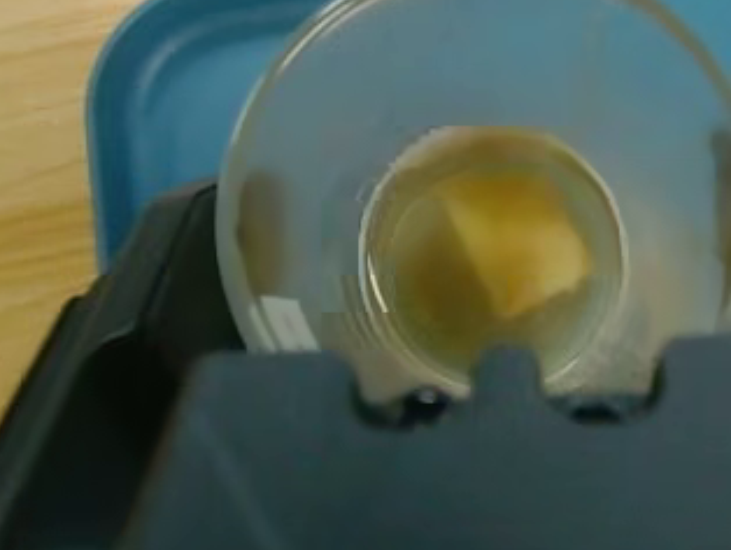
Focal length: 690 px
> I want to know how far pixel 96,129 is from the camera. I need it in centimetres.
19.1
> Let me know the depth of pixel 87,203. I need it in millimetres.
199
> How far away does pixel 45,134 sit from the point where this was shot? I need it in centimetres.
20.3
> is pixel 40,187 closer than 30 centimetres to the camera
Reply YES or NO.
YES
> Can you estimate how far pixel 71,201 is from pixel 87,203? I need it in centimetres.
0.5
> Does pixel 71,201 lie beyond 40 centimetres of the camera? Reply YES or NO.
NO
